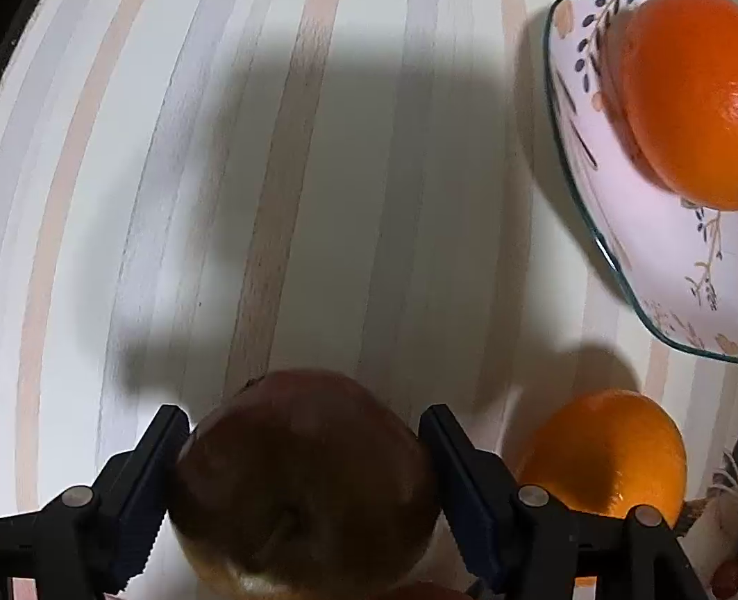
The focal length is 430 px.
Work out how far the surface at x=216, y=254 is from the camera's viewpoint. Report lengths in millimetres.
131mm
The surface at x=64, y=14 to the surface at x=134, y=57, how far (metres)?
0.06m
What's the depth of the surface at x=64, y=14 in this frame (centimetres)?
13cm
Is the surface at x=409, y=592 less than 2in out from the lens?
no
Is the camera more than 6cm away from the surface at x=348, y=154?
yes
